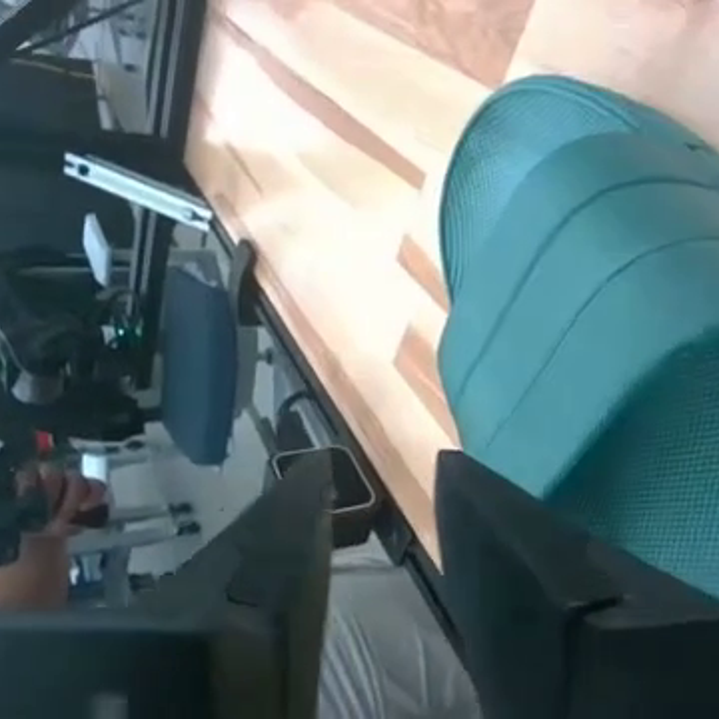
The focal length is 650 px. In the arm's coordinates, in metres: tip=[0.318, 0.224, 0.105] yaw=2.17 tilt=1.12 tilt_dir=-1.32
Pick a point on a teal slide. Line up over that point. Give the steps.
Teal slide: at (660, 340)
Spot straight below the gripper: (606, 449)
Gap right in the image ≈ 0.009 m
Gap up in the image ≈ 0.023 m
Image right, in the arm's axes = (cos(yaw), sin(yaw)) = (cos(2.17), sin(2.17)) = (-0.564, 0.826)
Image up, in the arm's axes = (-sin(yaw), cos(yaw)) = (-0.826, -0.564)
Move = gap right · image right + gap up · image up = 0.009 · (-0.564, 0.826) + 0.023 · (-0.826, -0.564) = (-0.024, -0.006) m
New position = tip + move = (0.318, 0.224) + (-0.024, -0.006) = (0.294, 0.218) m
Length of the move = √((-0.024)² + (-0.006)²) = 0.025 m
Lined up before the move (within 0.02 m)? 0.025 ≥ 0.02, so no
